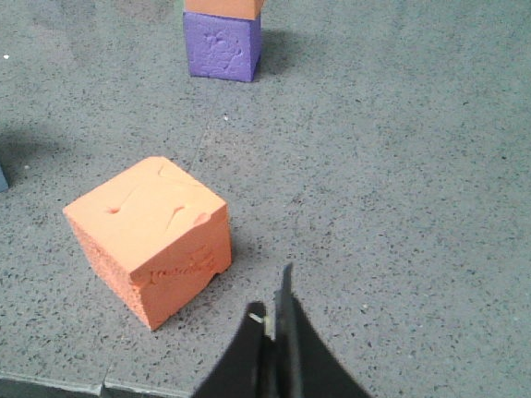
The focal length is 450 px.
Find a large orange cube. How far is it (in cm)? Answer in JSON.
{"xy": [150, 228], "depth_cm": 23.2}
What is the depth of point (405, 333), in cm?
26.0
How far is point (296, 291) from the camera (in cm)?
27.7
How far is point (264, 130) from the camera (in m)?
0.379
